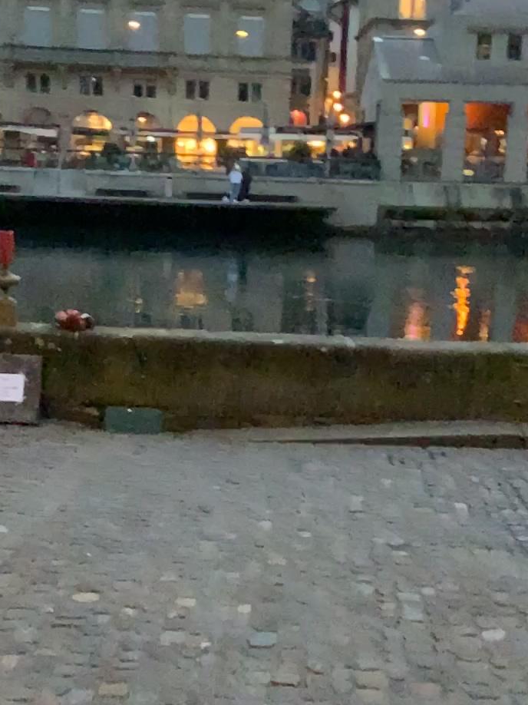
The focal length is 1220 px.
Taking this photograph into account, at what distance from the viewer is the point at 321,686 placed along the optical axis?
349 centimetres

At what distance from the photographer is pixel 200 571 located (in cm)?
460

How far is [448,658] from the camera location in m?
3.75

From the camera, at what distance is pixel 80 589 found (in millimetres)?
4366

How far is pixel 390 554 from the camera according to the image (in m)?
4.86

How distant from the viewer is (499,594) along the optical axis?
439 centimetres
